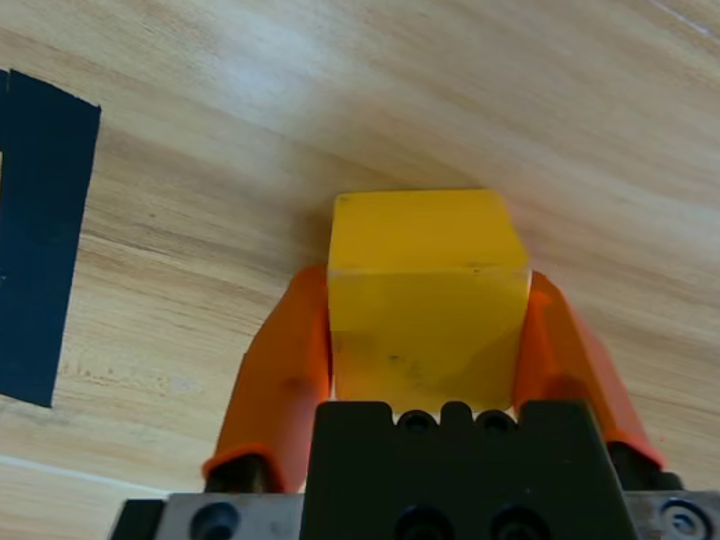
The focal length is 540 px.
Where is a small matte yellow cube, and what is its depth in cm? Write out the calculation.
Location: (429, 266)
Edge pixels: (330, 303), (527, 299)
Apparent span = sqrt((527 - 330)**2 + (303 - 299)**2) = 197 px
Actual span ~ 4.1 cm
Distance = focal length * actual span / apparent span = 540 * 4.1 / 197 = 11.2 cm
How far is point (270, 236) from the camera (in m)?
0.143
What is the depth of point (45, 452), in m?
0.179
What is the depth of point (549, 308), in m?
0.116
